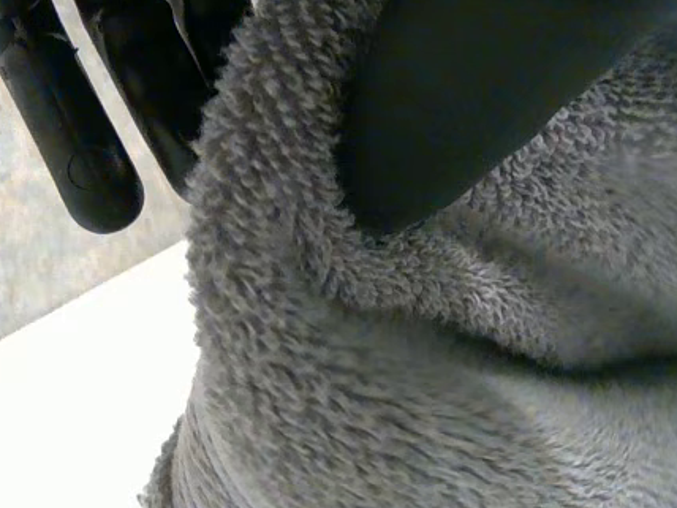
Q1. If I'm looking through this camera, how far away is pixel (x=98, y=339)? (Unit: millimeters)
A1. That's 535 millimeters.

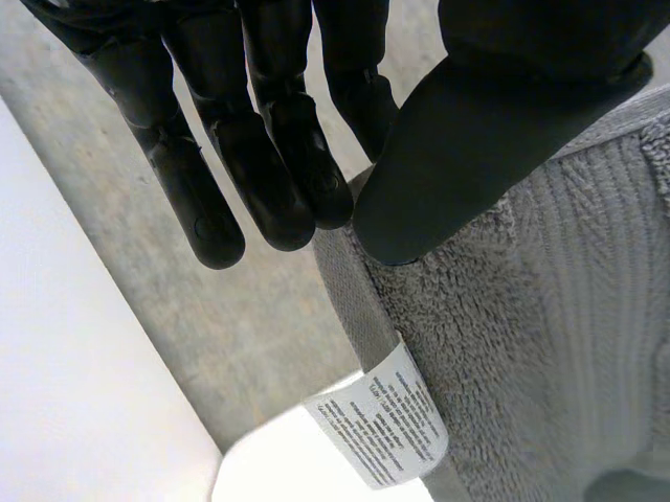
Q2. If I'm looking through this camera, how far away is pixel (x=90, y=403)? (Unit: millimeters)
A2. That's 482 millimeters.

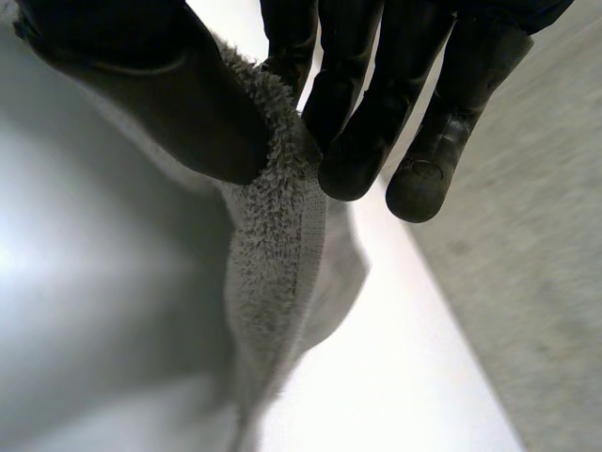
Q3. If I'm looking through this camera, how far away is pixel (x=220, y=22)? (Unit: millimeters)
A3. That's 633 millimeters.

